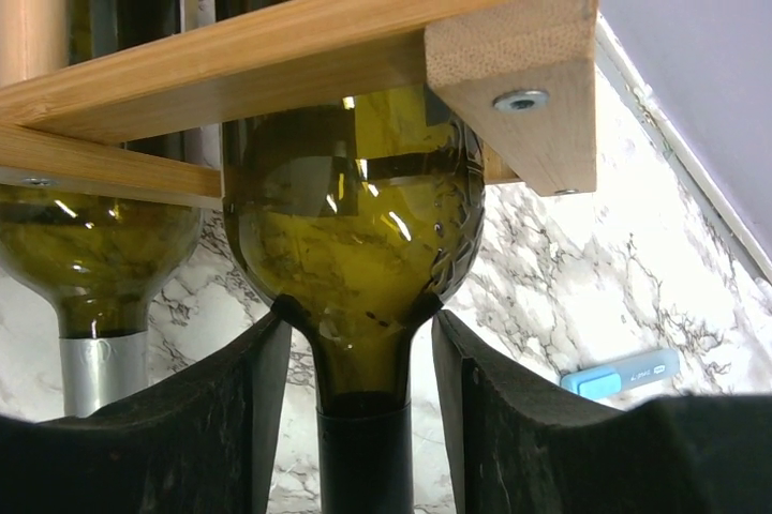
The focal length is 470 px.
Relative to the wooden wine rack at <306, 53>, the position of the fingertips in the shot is lower.
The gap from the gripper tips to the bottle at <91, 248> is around 96 millimeters.
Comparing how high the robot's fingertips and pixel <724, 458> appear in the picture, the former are higher.
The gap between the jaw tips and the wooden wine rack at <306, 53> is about 96 millimeters.
